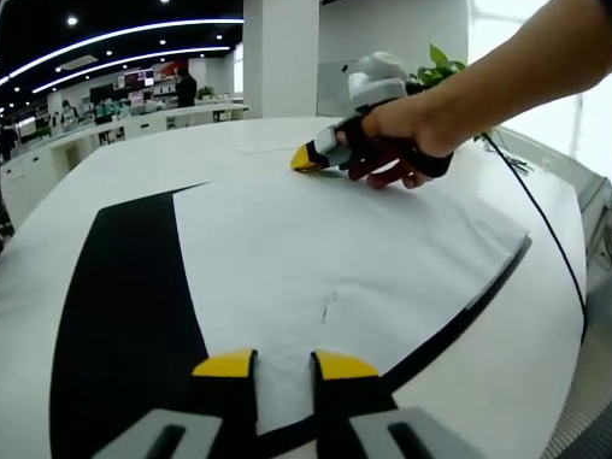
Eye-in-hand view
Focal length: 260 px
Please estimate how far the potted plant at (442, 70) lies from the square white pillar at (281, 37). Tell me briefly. Approximately 8 ft.
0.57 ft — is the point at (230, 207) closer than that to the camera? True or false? False.
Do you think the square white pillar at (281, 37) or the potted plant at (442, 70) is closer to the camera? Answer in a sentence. The potted plant is in front.
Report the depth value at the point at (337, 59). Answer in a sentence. It's about 10 ft away.
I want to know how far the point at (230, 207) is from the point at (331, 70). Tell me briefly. About 12 ft apart.
